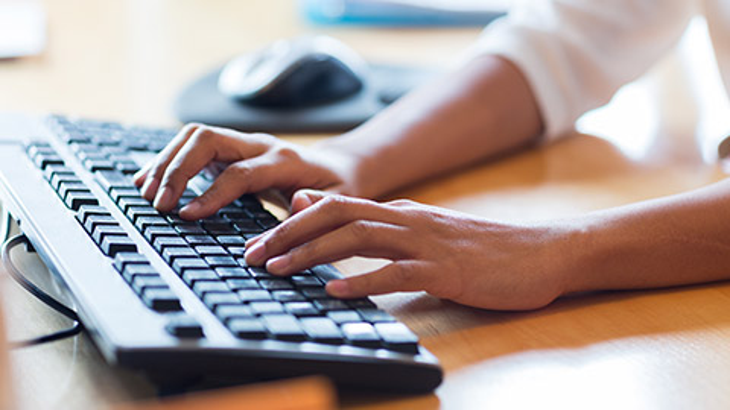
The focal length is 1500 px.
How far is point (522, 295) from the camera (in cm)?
68.8
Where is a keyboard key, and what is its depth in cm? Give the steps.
Position in the image: (283, 327)
Edge pixels: (262, 318), (304, 336)
Size in pixels = sqrt((304 - 262)^2 + (336 - 318)^2) = 46 px
Actual size ≈ 1.9 cm
Distance = focal length * actual size / size in pixels = 1500 * 1.9 / 46 = 62.0 cm
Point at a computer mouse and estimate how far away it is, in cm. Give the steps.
Position in the image: (295, 73)
Edge pixels: (218, 81), (367, 66)
Size in pixels = sqrt((367 - 218)^2 + (81 - 66)^2) = 150 px
Actual size ≈ 9.9 cm
Distance = focal length * actual size / size in pixels = 1500 * 9.9 / 150 = 99.0 cm
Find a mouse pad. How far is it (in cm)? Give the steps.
Position in the image: (298, 117)
Edge pixels: (177, 114), (435, 72)
Size in pixels = sqrt((435 - 177)^2 + (114 - 72)^2) = 261 px
Actual size ≈ 17.1 cm
Distance = focal length * actual size / size in pixels = 1500 * 17.1 / 261 = 98.3 cm
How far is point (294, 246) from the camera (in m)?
0.675
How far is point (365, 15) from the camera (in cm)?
127.9
